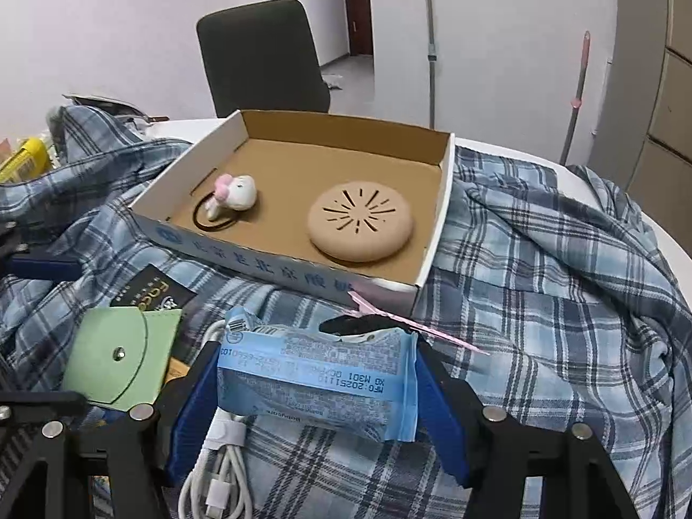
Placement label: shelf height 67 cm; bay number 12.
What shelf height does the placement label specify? The placement label specifies a shelf height of 67 cm.
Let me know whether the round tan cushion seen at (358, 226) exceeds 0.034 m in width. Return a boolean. true
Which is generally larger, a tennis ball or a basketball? A basketball is generally larger than a tennis ball.
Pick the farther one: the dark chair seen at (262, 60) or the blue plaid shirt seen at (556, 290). dark chair
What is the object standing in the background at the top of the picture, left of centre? It is a dark chair with a tall backrest.
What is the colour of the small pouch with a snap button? Light green
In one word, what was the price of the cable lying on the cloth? Unknown
